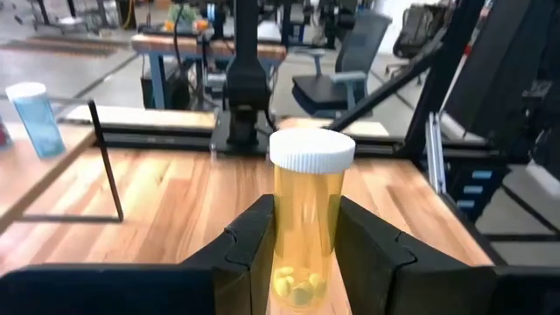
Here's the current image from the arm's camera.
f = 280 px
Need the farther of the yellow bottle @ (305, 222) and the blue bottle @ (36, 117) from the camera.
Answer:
the blue bottle
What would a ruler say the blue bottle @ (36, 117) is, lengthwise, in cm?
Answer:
6.9 centimeters
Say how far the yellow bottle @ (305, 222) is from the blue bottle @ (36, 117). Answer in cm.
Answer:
28.1 centimeters
